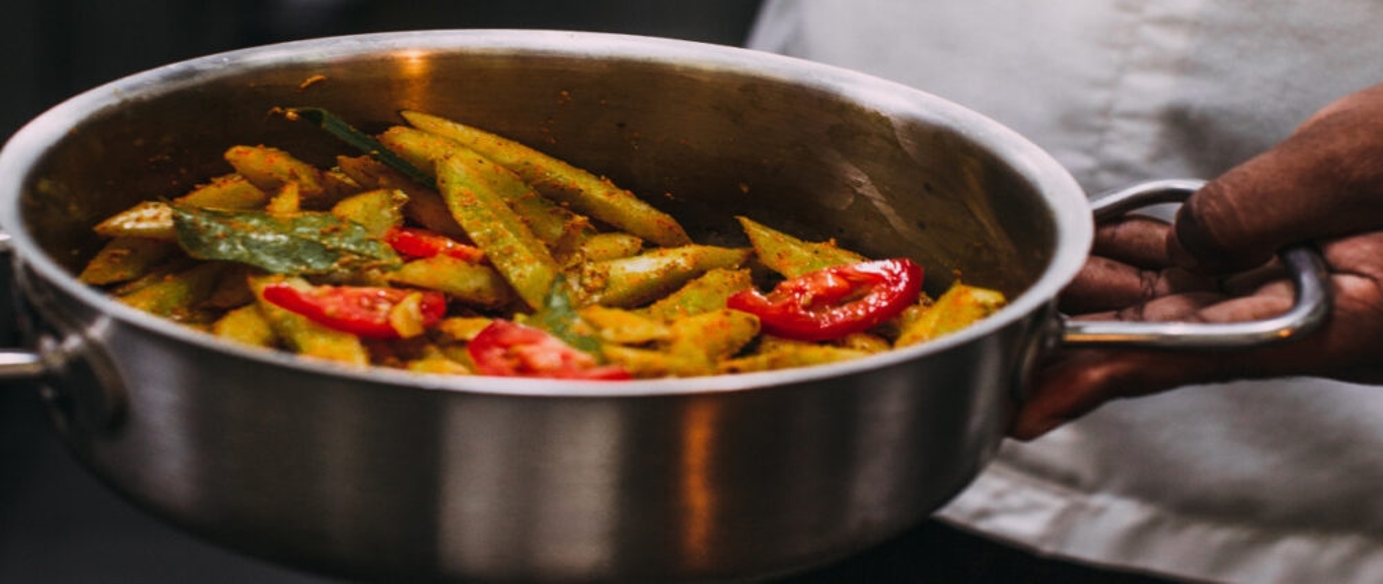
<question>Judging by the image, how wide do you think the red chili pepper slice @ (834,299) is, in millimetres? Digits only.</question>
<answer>17</answer>
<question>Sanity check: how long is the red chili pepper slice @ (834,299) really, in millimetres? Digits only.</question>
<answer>47</answer>
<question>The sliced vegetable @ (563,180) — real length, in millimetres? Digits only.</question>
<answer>83</answer>
